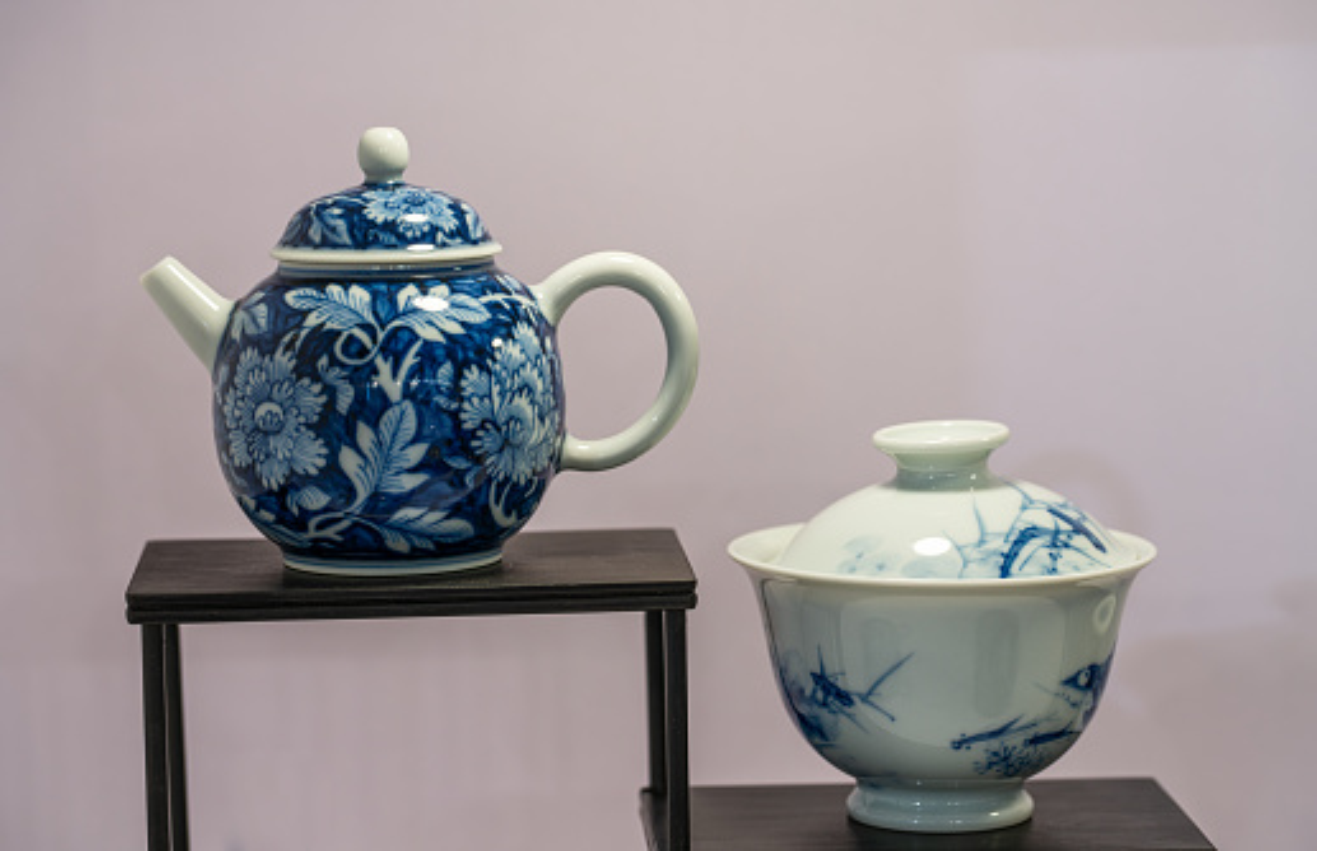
<question>What's the minimum gripper opening that fits around the blue and white teapot? Answer in a sentence.</question>
<answer>To fit around the blue and white teapot, the fingers should spread 116mm.</answer>
<question>What's the minimum gripper opening that fits around the teapot handle? Answer in a sentence.</question>
<answer>To fit around the teapot handle, the fingers should spread 37mm.</answer>
<question>Between the bowl foot at (941,803) and the bowl lid at (953,518), what's the distance? Answer in a sentence.</question>
<answer>The distance of the bowl foot at (941,803) from the bowl lid at (953,518) is about 76mm.</answer>
<question>Give me the range from the camera to the porcelain bowl. Answer in a sentence.</question>
<answer>From the look of it, the porcelain bowl is 769mm from the camera.</answer>
